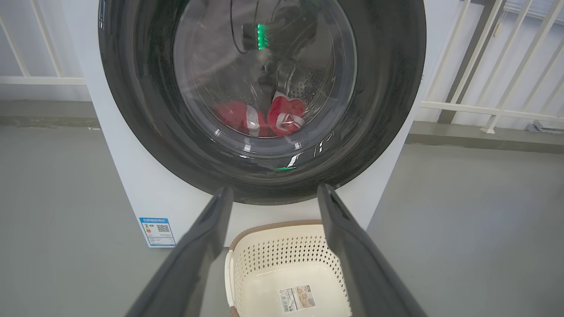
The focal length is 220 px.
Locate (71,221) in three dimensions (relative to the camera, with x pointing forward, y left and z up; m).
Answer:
(0.598, 0.609, -0.195)

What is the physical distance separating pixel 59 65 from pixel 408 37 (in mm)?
1270

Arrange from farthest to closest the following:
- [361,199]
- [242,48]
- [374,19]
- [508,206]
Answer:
1. [508,206]
2. [361,199]
3. [242,48]
4. [374,19]

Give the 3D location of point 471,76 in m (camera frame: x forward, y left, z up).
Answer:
(1.156, -1.063, 0.439)

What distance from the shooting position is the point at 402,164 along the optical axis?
1.044 m

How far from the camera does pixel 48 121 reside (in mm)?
925

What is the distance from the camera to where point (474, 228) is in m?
0.707

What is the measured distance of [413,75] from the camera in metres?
0.323

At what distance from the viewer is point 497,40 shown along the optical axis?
1039 mm

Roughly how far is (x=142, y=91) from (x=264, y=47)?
0.683 feet

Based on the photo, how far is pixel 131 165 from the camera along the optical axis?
15.95 inches

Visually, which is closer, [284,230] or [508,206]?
[284,230]

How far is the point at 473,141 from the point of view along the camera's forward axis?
1218 mm

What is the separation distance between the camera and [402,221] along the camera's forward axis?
719 mm

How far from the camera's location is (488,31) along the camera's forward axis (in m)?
1.015

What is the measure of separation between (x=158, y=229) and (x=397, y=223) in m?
0.706

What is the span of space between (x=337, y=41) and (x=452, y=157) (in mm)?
1171

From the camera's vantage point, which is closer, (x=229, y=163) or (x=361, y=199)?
(x=229, y=163)

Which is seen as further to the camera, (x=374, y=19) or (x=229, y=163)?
(x=229, y=163)

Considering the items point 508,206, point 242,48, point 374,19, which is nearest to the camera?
point 374,19

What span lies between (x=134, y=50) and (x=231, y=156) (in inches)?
8.64

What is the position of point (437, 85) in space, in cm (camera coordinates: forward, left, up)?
(123.2, -91.6, 40.7)

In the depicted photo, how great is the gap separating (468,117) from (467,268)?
111.6cm
